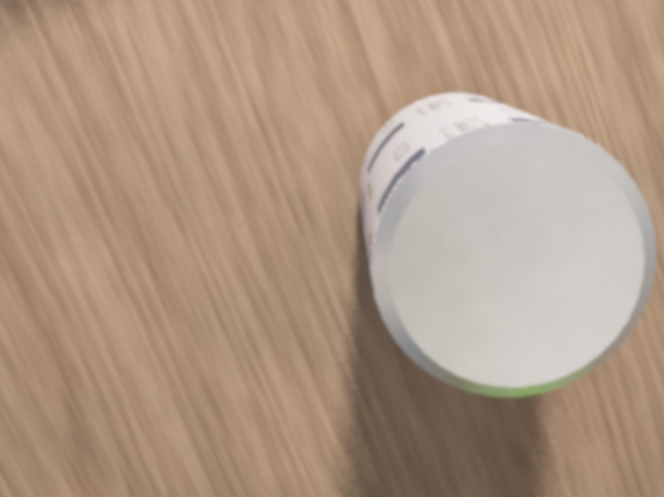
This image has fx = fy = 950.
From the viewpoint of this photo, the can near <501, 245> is 0.22 m away.
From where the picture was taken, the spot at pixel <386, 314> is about 0.22 m away.
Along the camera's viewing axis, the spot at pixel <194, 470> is 0.36 m out.
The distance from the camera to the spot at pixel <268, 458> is 0.36 m.
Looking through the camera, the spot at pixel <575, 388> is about 0.35 m away.
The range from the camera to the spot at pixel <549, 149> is 0.21 m.
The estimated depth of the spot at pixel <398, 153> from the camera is 0.25 m.
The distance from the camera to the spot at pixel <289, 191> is 0.34 m.
